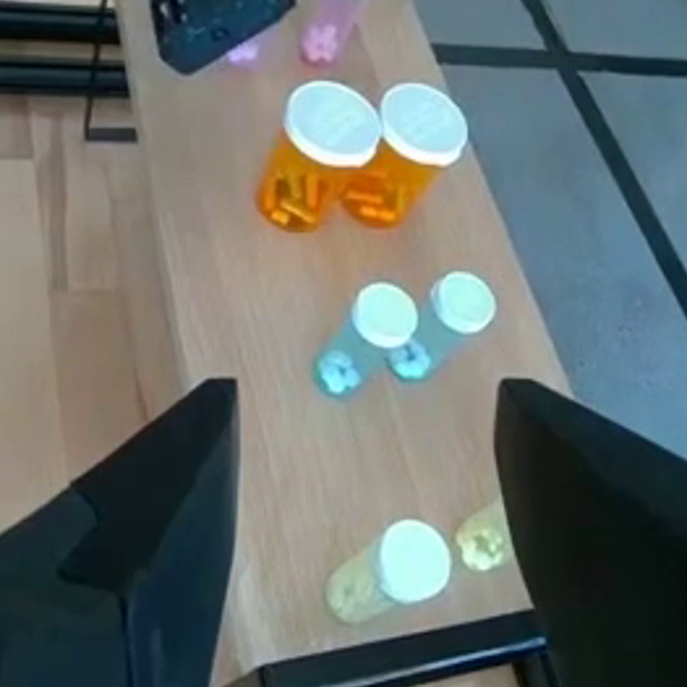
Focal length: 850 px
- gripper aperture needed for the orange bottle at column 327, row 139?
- Around 3.9 cm.
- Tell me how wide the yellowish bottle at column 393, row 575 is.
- Around 2.2 cm.
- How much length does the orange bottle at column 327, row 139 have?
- Around 7.6 cm.
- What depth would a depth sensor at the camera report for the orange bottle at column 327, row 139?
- Around 38.5 cm.
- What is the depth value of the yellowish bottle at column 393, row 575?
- Around 28.9 cm.
